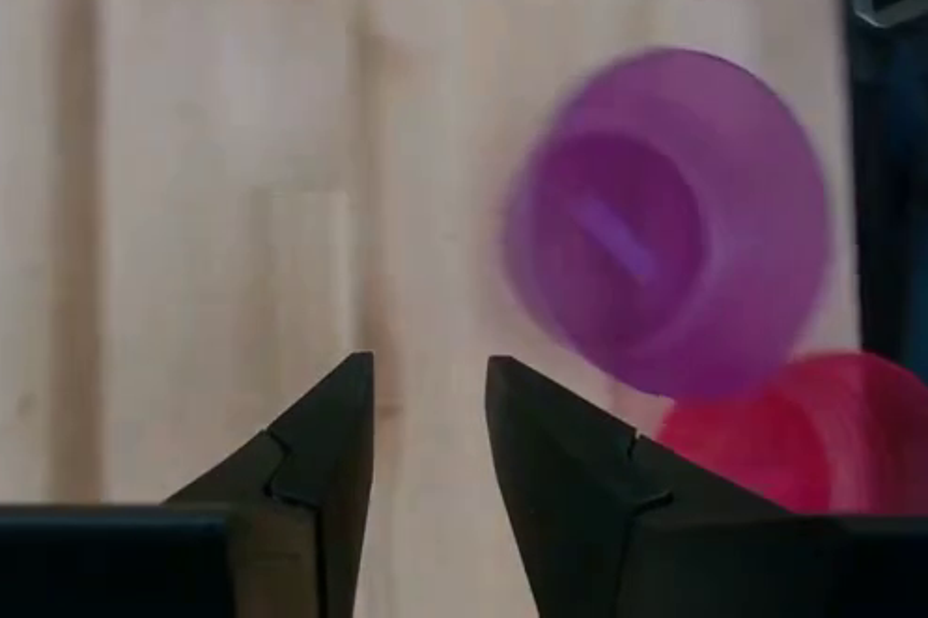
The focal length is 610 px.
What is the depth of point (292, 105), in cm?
22.8
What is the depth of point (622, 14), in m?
0.258
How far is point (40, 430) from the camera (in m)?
0.207
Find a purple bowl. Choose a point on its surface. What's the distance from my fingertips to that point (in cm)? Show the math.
Where the fingertips would meet: pixel (434, 393), depth ≈ 11.0 cm
Purple bowl: pixel (667, 234), depth ≈ 25.5 cm
Forward = object depth − fingertip depth = 25.5 − 11.0 = 14.5 cm
Right of the fingertips ≈ 11.2 cm
Down from the fingertips ≈ -4.2 cm
Straight-line distance = √(forward² + right² + down²) = √(14.5² + 11.2² + (-4.2)²) = 18.8 cm
